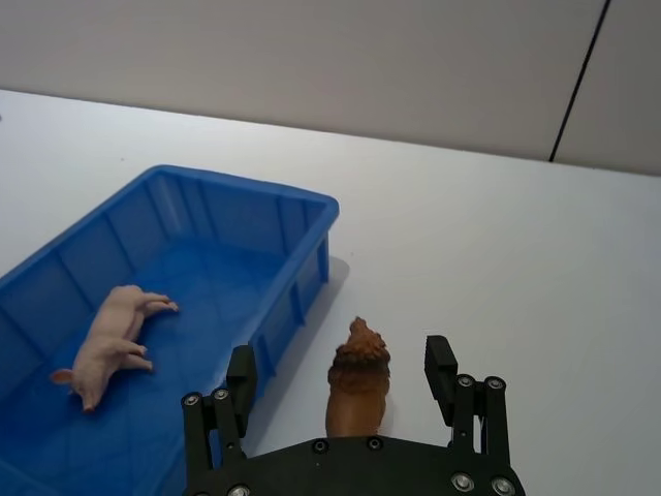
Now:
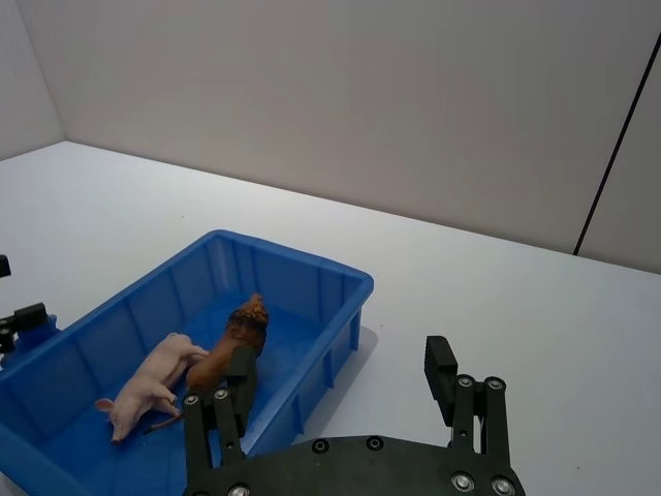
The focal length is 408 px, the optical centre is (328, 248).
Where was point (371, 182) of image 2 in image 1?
[329, 102]
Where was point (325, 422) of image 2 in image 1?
[298, 362]
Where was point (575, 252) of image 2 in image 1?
[551, 158]
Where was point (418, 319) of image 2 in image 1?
[391, 244]
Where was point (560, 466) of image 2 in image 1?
[546, 376]
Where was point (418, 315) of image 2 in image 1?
[391, 239]
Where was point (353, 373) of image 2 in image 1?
[325, 306]
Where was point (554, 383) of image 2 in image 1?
[535, 295]
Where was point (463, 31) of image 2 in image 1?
out of view
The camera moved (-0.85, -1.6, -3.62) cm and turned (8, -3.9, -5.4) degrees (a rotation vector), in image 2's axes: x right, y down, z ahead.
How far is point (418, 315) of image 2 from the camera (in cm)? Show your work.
In image 1: (391, 239)
Lens distortion: small
With the camera's turn undone = (391, 239) rotated by (-8, 3.9, 5.4) degrees = (418, 304)
Parallax in y = 304 - 315 = -11 px
Pixels from centre = 304 - 248 = 56 px
Depth = (focal length · move down - pixels from centre · move ahead) / parallax = (408 · (-1.6) - 56 · (-3.62)) / (-11) = (-652.8 - (-202.72)) / (-11) = -450.08 / (-11) = 40.9 cm
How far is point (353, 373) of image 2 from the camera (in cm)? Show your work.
In image 1: (325, 306)
Lens distortion: small
With the camera's turn undone = (325, 306) rotated by (-8, 3.9, 5.4) degrees = (345, 367)
Parallax in x = 345 - 353 = -8 px, too small to triangulate
Depth by eye ≈ 35.0 cm
